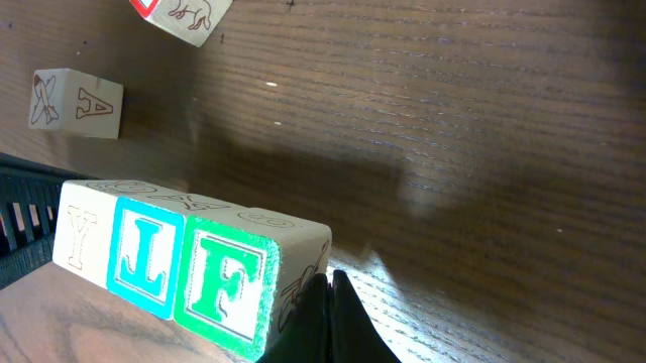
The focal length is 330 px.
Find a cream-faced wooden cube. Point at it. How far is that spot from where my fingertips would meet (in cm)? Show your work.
Where the fingertips would meet: at (319, 300), depth ~ 9.5 cm
Cream-faced wooden cube: at (77, 100), depth ~ 15.8 cm
Ahead = object depth - fingertip depth = 15.8 - 9.5 = 6.3 cm
Right of the fingertips ~ -11.8 cm
Down from the fingertips ~ -7.4 cm
Total distance = sqrt(ahead**2 + right**2 + down**2) = sqrt(6.3**2 + (-11.8)**2 + (-7.4)**2) = 15.3 cm
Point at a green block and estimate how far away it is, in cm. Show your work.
Location: (229, 262)
Opposite edges: (216, 342), (235, 229)
Size in pixels = sqrt((235 - 216)**2 + (342 - 229)**2) = 115 px
Physical size ~ 2.9 cm
Distance = focal length * physical size / size in pixels = 330 * 2.9 / 115 = 8.3 cm
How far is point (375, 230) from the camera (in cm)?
12.0
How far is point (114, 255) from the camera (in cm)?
9.7
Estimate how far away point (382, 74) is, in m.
0.121
